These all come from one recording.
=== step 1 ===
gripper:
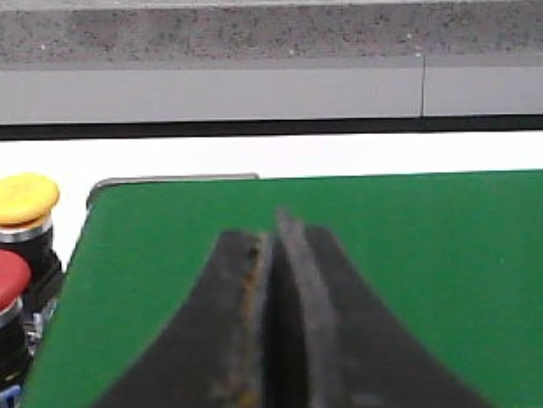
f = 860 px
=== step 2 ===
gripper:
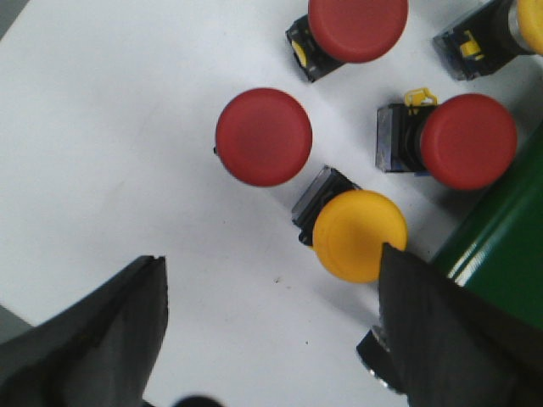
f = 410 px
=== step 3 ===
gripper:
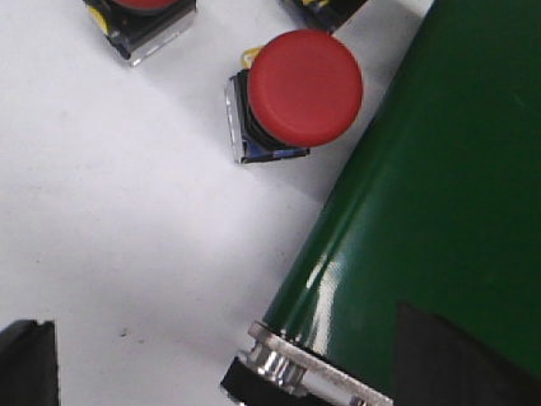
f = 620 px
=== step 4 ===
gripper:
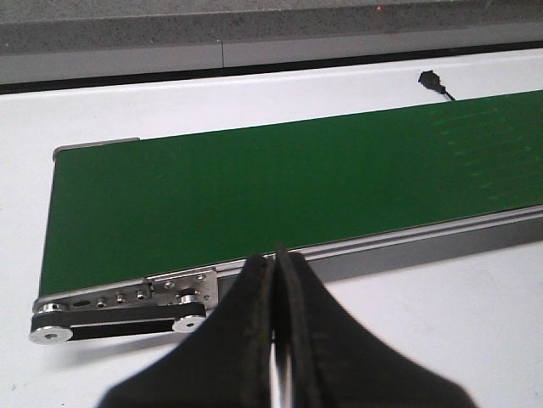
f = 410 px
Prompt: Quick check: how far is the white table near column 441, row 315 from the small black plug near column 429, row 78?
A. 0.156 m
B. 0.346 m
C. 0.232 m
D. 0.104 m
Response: B. 0.346 m

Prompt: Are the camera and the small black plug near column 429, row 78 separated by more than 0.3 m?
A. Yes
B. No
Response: A. Yes

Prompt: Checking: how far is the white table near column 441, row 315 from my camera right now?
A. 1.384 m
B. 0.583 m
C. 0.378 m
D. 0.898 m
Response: C. 0.378 m

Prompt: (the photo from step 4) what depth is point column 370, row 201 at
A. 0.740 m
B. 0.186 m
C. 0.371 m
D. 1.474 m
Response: C. 0.371 m

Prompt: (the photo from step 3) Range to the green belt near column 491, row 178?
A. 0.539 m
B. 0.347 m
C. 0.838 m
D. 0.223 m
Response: D. 0.223 m

